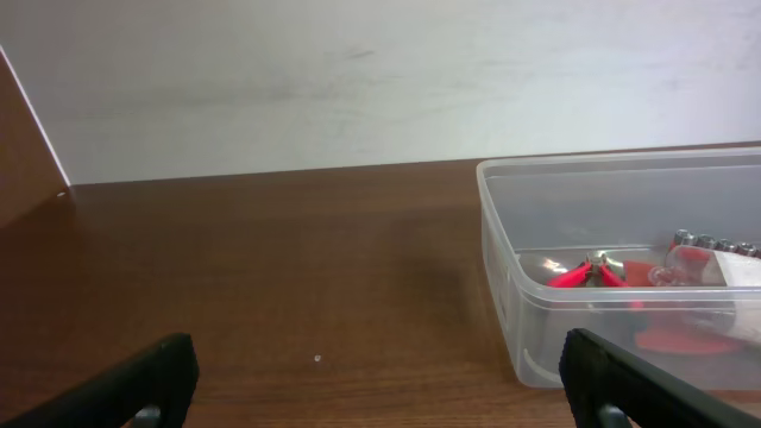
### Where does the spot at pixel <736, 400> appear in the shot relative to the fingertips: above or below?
below

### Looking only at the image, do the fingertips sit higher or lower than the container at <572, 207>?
lower

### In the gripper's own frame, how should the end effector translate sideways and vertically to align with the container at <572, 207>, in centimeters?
right 18.4 cm, down 8.5 cm

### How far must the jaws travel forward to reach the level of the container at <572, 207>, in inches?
~10.5 in

